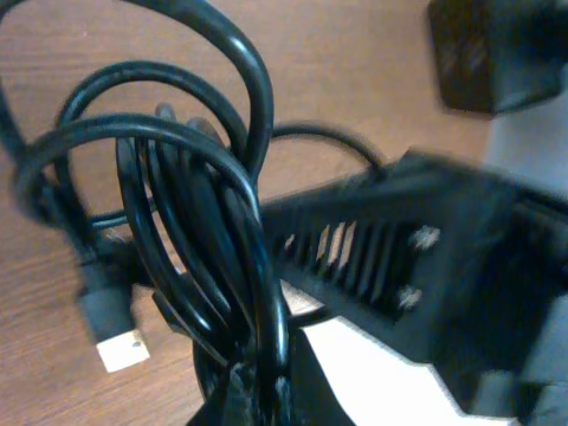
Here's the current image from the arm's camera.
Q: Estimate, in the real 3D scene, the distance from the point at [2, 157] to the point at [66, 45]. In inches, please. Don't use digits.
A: four inches
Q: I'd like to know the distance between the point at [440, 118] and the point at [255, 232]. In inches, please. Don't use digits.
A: twenty-two inches
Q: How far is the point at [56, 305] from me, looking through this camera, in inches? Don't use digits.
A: ten inches
